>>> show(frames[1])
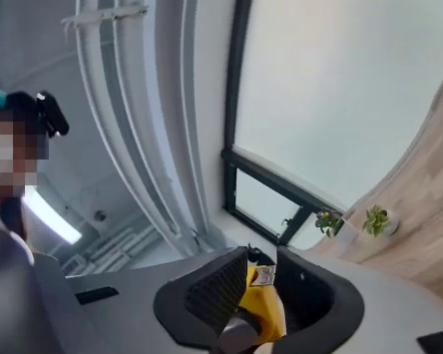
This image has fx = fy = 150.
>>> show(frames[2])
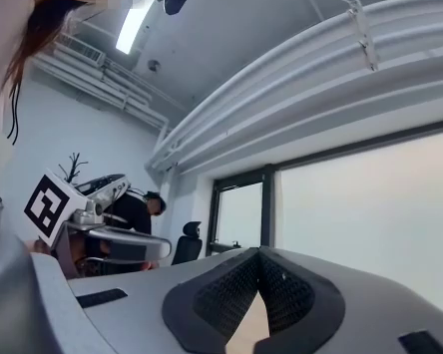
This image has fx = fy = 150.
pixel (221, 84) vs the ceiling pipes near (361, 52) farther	Pixel (221, 84)
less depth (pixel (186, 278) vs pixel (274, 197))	Pixel (186, 278)
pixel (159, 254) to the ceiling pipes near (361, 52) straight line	43.9 in
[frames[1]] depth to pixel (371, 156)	22.9 in
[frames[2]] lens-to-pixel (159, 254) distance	6.9 in
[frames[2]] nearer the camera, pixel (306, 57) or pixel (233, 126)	Pixel (306, 57)
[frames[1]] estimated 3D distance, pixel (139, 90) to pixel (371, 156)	55.0 in
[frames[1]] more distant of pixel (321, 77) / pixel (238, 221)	Pixel (238, 221)
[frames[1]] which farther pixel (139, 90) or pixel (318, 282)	Pixel (139, 90)
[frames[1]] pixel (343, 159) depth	28.3 in
